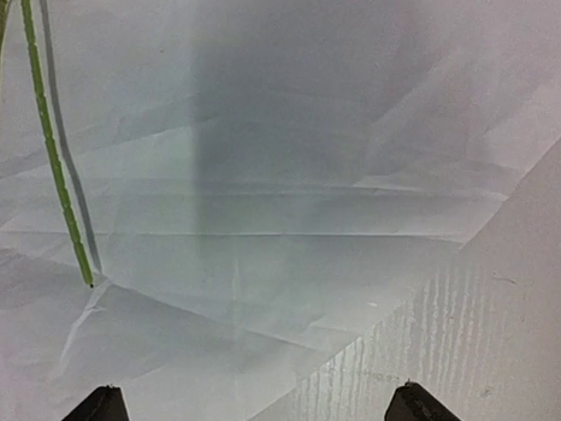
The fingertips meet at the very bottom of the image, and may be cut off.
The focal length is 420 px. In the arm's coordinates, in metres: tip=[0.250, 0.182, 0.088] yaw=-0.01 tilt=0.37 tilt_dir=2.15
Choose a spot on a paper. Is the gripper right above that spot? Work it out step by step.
Paper: at (303, 99)
Spot straight below the gripper: (304, 284)
Error right in the picture ~ -0.001 m
Error up in the picture ~ 0.081 m
Picture right, in the arm's axes = (cos(yaw), sin(yaw)) = (cos(-0.01), sin(-0.01)) = (1.000, -0.010)
Picture up, in the arm's axes = (-sin(yaw), cos(yaw)) = (0.010, 1.000)
Move = error right * picture right + error up * picture up = -0.001 * (1.000, -0.010) + 0.081 * (0.010, 1.000) = (0.000, 0.081) m
Goal = tip + move = (0.250, 0.182) + (0.000, 0.081) = (0.250, 0.263) m
Length of the move = sqrt(0.000**2 + 0.081**2) = 0.081 m
Lined up (within 0.02 m)? 0.081 >= 0.02, so no
